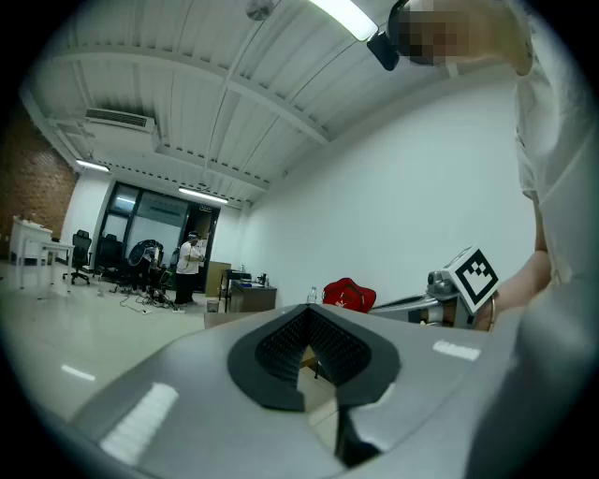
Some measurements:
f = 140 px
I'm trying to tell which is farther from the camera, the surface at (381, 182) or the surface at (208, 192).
My answer is the surface at (208, 192).
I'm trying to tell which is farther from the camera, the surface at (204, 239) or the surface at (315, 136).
My answer is the surface at (204, 239).
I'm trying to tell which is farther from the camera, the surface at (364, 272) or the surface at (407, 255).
My answer is the surface at (364, 272).
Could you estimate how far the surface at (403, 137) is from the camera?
36.5in.
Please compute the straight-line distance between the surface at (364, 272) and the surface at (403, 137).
Straight line: 48.8in.
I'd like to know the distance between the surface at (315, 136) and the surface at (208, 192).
~134.0in
